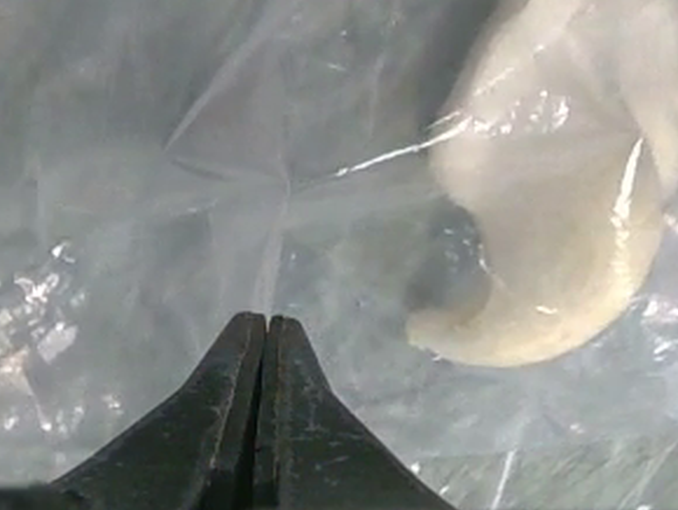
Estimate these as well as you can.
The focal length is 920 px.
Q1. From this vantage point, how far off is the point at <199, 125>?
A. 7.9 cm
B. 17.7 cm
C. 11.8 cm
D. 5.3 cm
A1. B.

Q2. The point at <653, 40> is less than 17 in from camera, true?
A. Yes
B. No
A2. A.

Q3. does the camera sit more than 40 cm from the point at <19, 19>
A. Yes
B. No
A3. B.

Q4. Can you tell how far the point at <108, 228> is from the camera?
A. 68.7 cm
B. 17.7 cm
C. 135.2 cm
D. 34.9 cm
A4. B.

